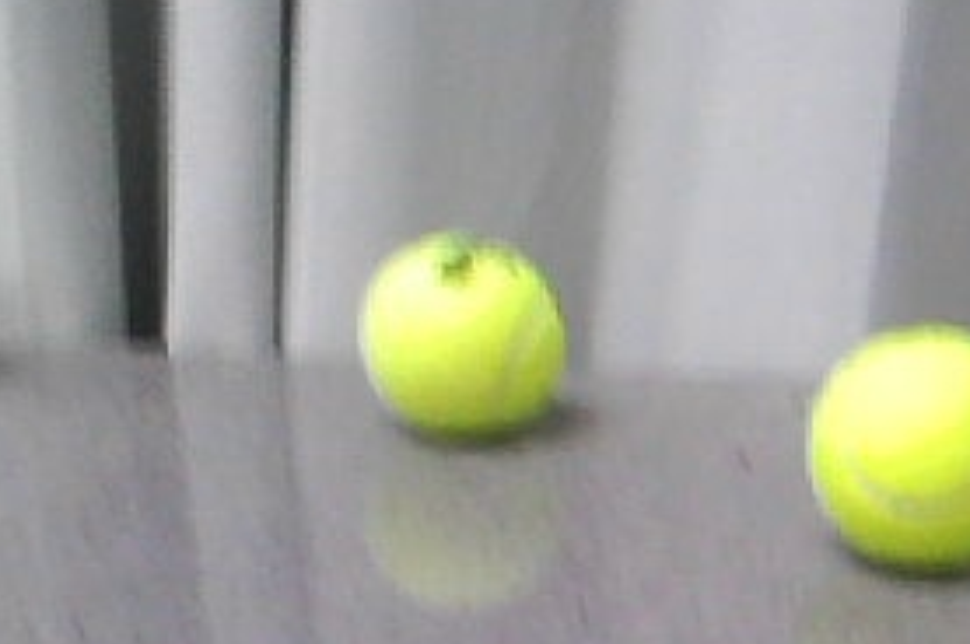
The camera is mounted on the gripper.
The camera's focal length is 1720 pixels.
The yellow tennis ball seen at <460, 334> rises 5.8 cm from the work surface.
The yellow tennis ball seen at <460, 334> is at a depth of 54.8 cm.
